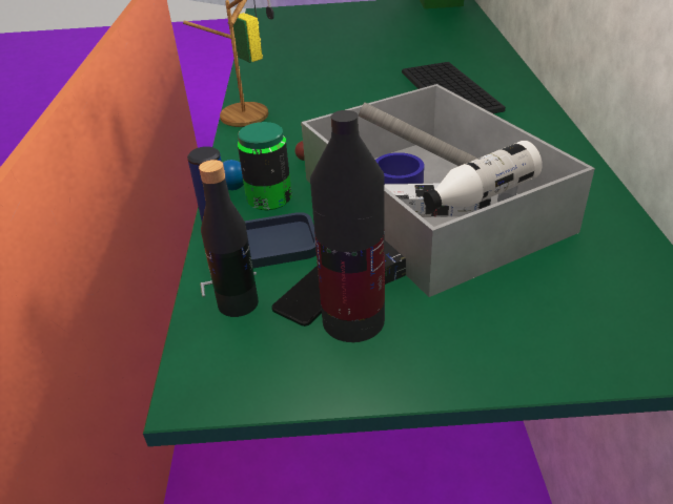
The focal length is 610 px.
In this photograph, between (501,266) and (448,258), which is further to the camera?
(501,266)

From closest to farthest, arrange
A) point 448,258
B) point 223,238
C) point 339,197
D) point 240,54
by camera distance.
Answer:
1. point 339,197
2. point 223,238
3. point 448,258
4. point 240,54

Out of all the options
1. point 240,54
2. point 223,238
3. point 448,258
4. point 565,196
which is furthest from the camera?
point 240,54

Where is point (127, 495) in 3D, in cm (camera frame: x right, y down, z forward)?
(-47.9, 55.8, 140.6)

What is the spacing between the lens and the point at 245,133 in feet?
3.413

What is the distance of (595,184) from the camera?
3.660 feet

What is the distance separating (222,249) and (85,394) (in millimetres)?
604

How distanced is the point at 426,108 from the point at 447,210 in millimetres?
284

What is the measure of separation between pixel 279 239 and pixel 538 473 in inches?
44.48

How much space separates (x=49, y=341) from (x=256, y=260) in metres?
0.419

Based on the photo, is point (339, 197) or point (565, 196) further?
point (565, 196)

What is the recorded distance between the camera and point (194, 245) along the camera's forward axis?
40.42 inches

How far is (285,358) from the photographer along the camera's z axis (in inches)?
32.02

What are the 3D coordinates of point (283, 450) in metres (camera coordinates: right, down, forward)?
(-0.155, 0.581, 1.789)

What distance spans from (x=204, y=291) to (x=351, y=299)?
0.262 metres

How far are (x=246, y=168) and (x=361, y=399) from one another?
1.570 ft

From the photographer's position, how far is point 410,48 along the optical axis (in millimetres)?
1720

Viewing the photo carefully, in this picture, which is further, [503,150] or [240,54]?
[240,54]

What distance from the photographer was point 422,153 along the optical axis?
1231mm

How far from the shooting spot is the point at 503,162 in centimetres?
91.8

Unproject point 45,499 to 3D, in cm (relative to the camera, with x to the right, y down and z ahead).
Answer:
(-48.6, 41.4, 102.4)

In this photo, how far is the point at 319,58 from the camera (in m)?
1.696

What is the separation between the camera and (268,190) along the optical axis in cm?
106.9
